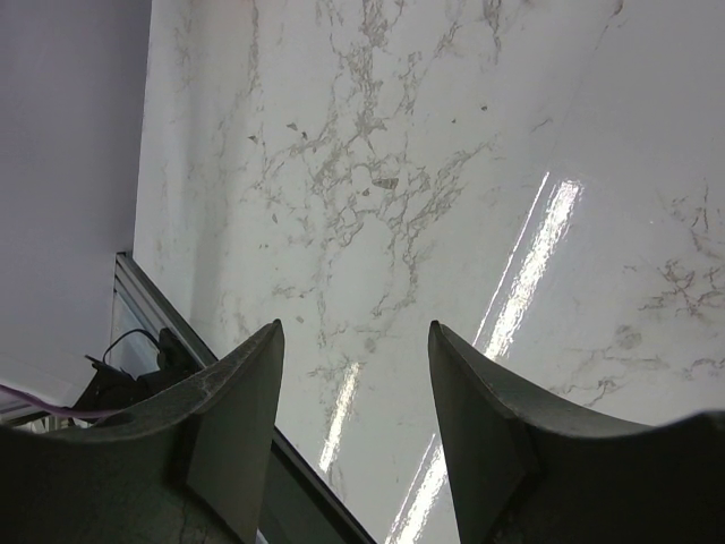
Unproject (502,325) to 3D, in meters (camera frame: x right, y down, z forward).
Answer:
(0.093, 0.034, 0.289)

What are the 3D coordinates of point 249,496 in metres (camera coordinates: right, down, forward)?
(-0.027, 0.054, 0.105)

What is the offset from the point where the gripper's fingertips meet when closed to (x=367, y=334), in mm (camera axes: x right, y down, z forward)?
(8, 31, 227)

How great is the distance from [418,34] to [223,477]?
0.311 meters

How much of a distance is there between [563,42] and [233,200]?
36.3 cm

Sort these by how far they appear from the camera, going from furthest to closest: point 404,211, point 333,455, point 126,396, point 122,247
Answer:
point 122,247, point 126,396, point 333,455, point 404,211

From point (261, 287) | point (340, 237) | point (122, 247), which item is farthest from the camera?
point (122, 247)

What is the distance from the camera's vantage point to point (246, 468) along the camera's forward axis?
0.102 m

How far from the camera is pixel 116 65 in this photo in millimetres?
632

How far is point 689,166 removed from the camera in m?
0.212

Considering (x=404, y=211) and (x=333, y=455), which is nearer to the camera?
(x=404, y=211)

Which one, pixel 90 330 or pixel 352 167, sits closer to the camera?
pixel 352 167

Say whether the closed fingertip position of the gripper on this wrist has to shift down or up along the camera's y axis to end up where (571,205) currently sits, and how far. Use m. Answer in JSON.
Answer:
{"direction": "up", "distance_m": 0.059}

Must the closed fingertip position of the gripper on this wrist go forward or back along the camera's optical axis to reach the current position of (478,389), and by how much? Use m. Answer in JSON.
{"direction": "back", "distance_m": 0.059}

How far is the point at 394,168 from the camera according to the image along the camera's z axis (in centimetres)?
33.6

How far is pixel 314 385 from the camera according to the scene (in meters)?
0.435

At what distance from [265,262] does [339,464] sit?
0.214 meters

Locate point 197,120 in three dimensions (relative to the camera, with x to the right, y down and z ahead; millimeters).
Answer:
(-198, -185, 535)

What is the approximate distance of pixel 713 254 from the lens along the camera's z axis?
21.0 centimetres

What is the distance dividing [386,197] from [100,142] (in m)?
0.549

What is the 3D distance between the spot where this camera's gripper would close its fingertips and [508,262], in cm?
16.6

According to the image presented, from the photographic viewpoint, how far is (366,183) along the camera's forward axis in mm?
358

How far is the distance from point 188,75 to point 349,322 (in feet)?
1.243

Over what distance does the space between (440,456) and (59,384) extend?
0.411 m

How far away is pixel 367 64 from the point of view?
0.343m

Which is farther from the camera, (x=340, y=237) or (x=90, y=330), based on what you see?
(x=90, y=330)

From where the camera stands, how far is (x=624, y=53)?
0.225m
